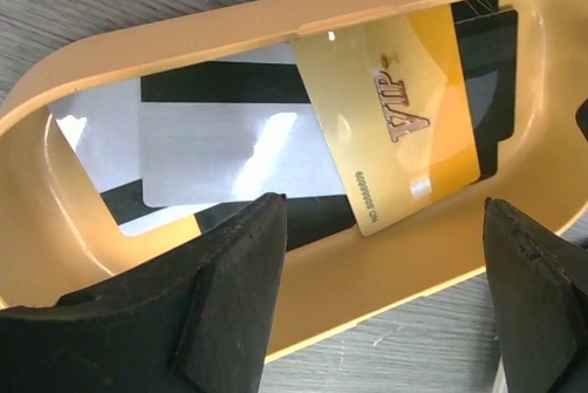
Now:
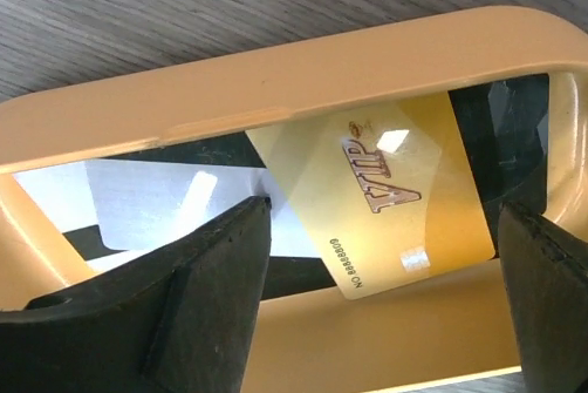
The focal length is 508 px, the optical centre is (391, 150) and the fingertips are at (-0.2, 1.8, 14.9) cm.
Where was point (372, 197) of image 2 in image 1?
[393, 126]
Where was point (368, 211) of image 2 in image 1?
[388, 141]
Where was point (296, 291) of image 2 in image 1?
[320, 236]
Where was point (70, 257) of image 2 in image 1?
[104, 226]
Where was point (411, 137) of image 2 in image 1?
[425, 66]
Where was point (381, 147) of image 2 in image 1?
[403, 77]
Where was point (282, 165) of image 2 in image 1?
[323, 100]
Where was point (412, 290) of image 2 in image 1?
[418, 218]
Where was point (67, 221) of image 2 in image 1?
[106, 180]
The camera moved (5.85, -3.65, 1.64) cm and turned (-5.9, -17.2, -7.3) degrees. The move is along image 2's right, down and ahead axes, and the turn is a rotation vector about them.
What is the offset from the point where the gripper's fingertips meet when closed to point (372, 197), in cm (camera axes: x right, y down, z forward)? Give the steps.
Same point in image 1: (393, 126)
Lens distortion: small
Corrected for the turn = (393, 126) rotated by (5.9, 17.2, 7.3) degrees = (558, 81)
Parallax in x = 558 - 372 = 186 px
Pixels from centre = 558 - 391 = 167 px
Depth = (focal length × move right - pixels from centre × move ahead) / parallax = (508 × 5.85 - 167 × 1.64) / 186 = (2971.8 - 273.88) / 186 = 2697.92 / 186 = 14.5 cm
Right of the camera = (x - centre x) × depth / focal length = (372 - 391) × 14.5 / 508 = -0.5 cm
Down from the camera = (y - centre y) × depth / focal length = (197 - 150) × 14.5 / 508 = 1.3 cm
From the fingertips = (right, down, depth) - fingertips = (-0.5, 1.3, 14.5) - (-0.2, 1.8, 14.9) = (-0.3, -0.5, -0.4) cm
Is that point where the fingertips would close? yes
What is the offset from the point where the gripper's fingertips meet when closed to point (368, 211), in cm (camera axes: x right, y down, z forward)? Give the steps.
Same point in image 1: (388, 141)
Lens distortion: small
Corrected for the turn = (388, 141) rotated by (5.9, 17.2, 7.3) degrees = (550, 96)
Parallax in x = 550 - 368 = 182 px
Pixels from centre = 550 - 391 = 159 px
Depth = (focal length × move right - pixels from centre × move ahead) / parallax = (508 × 5.85 - 159 × 1.64) / 182 = (2971.8 - 260.76) / 182 = 2711.04 / 182 = 14.9 cm
Right of the camera = (x - centre x) × depth / focal length = (368 - 391) × 14.9 / 508 = -0.7 cm
Down from the camera = (y - centre y) × depth / focal length = (211 - 150) × 14.9 / 508 = 1.8 cm
From the fingertips = (right, down, depth) - fingertips = (-0.7, 1.8, 14.9) - (-0.2, 1.8, 14.9) = (-0.5, 0.0, 0.0) cm
Is that point where the fingertips would close? yes
